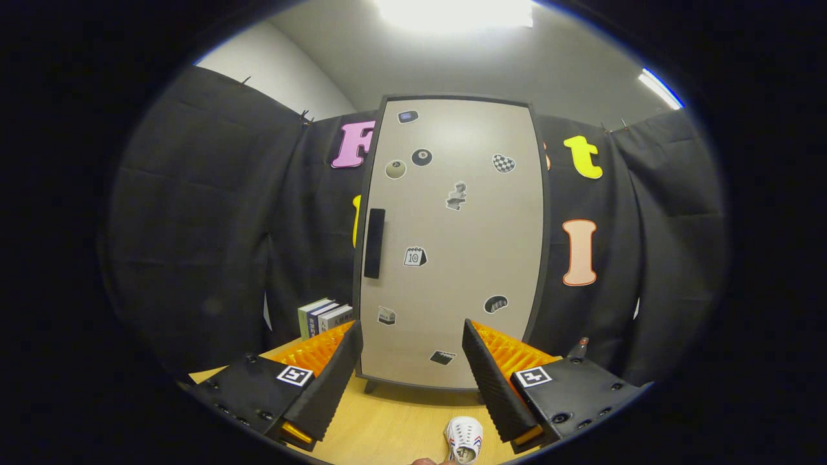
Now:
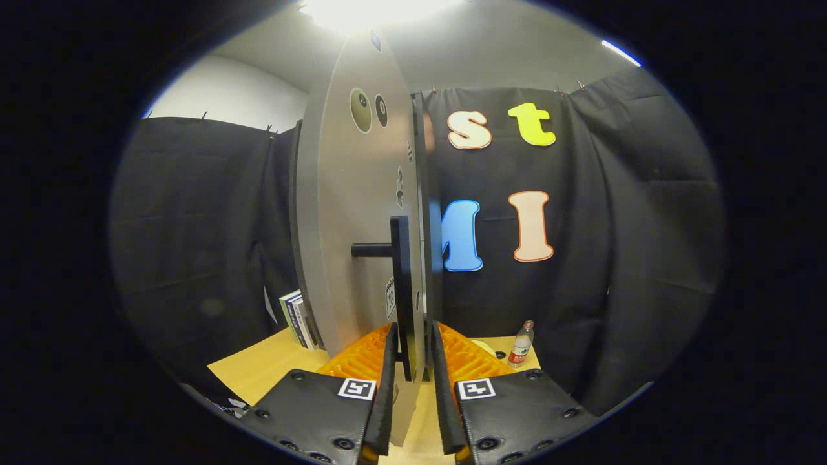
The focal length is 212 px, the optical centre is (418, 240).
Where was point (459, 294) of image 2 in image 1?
hidden
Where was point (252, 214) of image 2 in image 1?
[270, 202]
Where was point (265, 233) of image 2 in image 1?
[279, 222]
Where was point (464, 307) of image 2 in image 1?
hidden
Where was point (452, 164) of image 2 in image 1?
hidden
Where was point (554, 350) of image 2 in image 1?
hidden
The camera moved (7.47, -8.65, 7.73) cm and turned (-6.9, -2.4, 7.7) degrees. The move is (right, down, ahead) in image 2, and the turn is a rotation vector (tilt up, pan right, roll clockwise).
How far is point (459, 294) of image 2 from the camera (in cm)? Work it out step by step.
In image 1: hidden, so can't triangulate
Estimated depth ≈ 79.6 cm
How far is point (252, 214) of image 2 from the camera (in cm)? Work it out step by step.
In image 1: (270, 202)
Lens distortion: too large to triangulate
Estimated depth ≈ 82.4 cm
